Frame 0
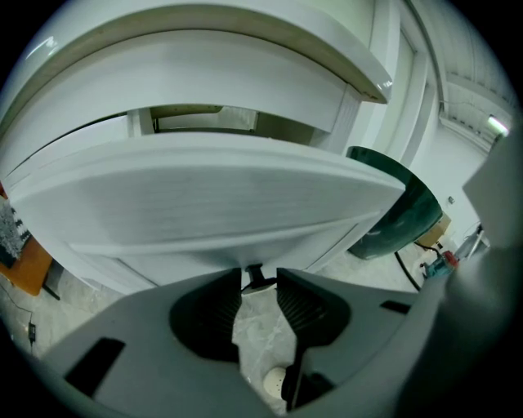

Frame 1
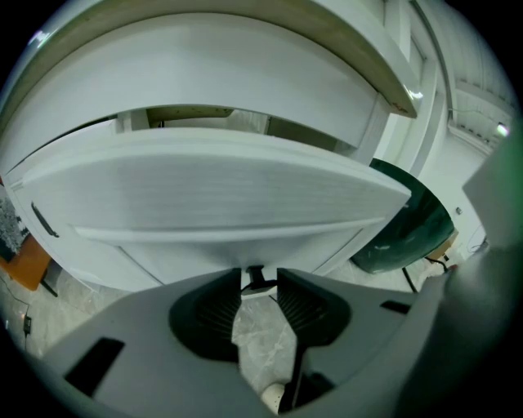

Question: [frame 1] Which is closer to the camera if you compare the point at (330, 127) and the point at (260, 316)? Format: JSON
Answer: {"result": "point at (330, 127)"}

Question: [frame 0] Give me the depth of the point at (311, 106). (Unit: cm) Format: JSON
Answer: {"result_cm": 13.9}

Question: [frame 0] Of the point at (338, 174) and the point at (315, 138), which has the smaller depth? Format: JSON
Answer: {"result": "point at (338, 174)"}

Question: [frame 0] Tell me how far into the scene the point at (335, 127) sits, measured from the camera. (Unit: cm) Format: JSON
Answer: {"result_cm": 17.2}

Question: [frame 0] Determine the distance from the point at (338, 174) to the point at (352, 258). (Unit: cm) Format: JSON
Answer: {"result_cm": 107.5}

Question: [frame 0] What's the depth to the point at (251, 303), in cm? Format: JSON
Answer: {"result_cm": 47.9}

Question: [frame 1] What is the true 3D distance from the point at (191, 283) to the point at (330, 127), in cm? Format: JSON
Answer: {"result_cm": 20.7}

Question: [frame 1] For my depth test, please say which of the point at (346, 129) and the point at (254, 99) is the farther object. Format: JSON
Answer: {"result": "point at (346, 129)"}

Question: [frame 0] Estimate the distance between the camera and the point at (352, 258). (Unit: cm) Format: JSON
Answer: {"result_cm": 79.2}

